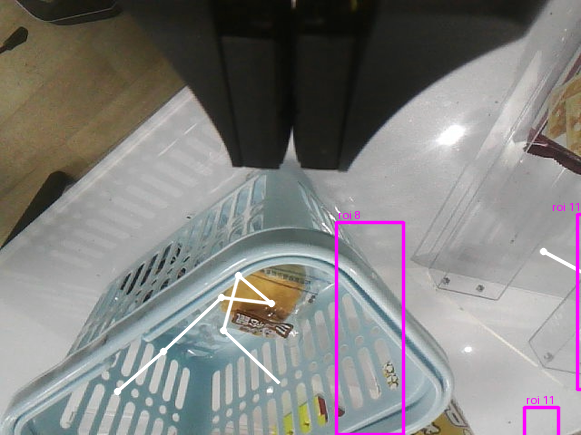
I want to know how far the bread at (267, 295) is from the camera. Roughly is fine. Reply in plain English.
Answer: The depth of the bread at (267, 295) is 455 mm.
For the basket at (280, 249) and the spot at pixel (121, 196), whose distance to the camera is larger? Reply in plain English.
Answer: Between the basket at (280, 249) and the spot at pixel (121, 196), the object deeper in the scene is the spot at pixel (121, 196).
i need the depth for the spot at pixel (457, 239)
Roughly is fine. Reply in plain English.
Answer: The distance from the camera to the spot at pixel (457, 239) is 499 mm.
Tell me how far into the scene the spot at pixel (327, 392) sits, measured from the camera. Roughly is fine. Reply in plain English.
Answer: As far as I can tell, the spot at pixel (327, 392) is 427 mm from the camera.
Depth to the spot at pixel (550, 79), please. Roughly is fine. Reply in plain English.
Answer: The distance between the lens and the spot at pixel (550, 79) is 401 mm.
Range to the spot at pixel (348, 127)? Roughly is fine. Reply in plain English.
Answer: From the viewpoint of this photo, the spot at pixel (348, 127) is 93 mm away.
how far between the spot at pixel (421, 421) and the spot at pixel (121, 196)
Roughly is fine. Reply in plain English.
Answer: distance from the spot at pixel (421, 421) to the spot at pixel (121, 196) is roughly 338 mm
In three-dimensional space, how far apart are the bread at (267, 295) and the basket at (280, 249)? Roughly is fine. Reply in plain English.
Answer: In the real scene, the bread at (267, 295) and the basket at (280, 249) are separated by 209 mm, point to point.
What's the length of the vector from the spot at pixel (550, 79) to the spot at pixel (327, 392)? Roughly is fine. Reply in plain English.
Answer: Measured point to point, the spot at pixel (550, 79) and the spot at pixel (327, 392) are 352 mm apart.
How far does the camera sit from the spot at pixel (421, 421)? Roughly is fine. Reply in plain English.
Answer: Looking through the camera, the spot at pixel (421, 421) is about 361 mm away.
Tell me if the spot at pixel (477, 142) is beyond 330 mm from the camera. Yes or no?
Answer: Yes
